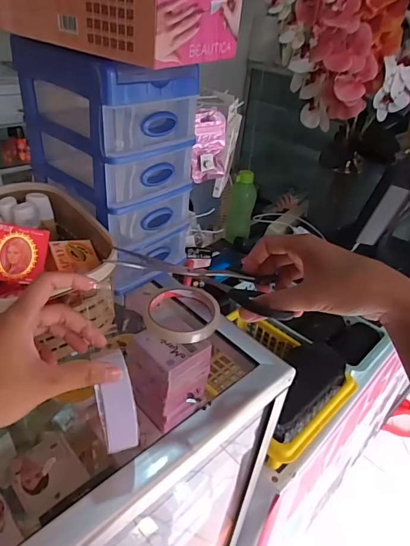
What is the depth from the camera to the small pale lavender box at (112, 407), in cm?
31.0
